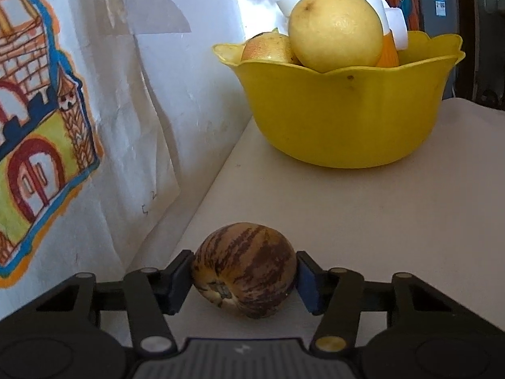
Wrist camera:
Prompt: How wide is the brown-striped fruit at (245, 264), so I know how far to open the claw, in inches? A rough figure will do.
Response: 2 in

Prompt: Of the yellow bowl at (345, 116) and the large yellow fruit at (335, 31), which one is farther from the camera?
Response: the yellow bowl

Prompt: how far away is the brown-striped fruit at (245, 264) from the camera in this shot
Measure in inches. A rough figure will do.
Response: 5 in

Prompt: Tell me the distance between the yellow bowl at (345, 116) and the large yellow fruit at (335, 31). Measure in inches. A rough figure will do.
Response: 2 in

